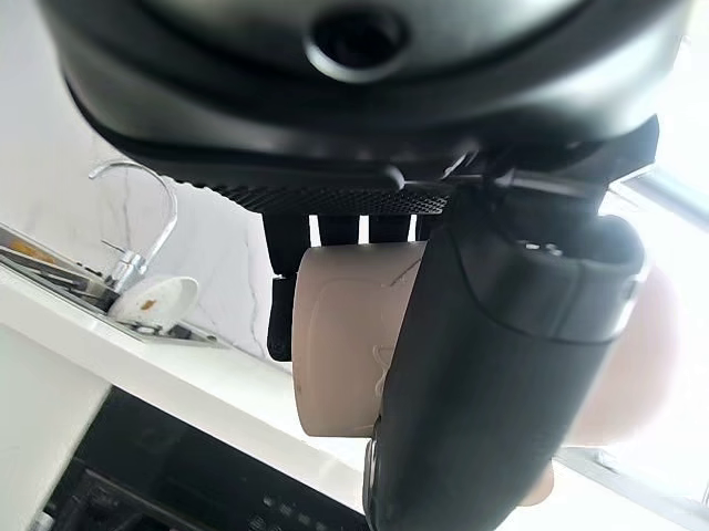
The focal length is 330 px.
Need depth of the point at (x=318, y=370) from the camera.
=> 4.0 inches
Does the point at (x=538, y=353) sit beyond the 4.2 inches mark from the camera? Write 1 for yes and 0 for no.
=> 0
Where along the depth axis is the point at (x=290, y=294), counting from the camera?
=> 5.1 inches
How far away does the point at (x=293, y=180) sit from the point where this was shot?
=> 2.5 inches
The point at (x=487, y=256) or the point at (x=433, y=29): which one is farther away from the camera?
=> The point at (x=487, y=256)
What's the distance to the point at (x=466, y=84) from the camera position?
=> 1.8 inches
